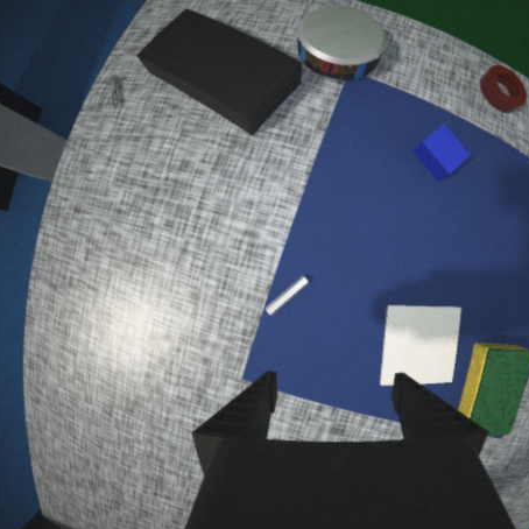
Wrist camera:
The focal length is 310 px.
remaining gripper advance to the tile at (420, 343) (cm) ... 11.2
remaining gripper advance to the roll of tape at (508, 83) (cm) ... 18.1
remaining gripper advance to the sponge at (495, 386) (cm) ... 8.2
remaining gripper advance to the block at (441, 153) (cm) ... 12.9
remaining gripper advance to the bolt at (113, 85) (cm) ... 14.5
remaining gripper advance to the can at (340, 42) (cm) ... 13.6
